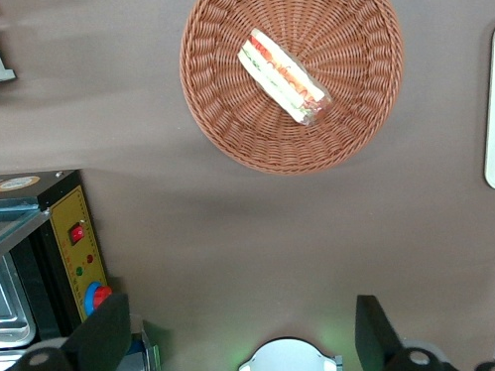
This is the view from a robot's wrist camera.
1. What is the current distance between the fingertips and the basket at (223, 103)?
17.1in.
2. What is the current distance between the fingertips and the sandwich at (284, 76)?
13.8in.
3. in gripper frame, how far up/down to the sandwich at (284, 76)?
Up 4.8in.
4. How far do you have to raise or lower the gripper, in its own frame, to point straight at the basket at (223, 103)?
Up 3.6in.
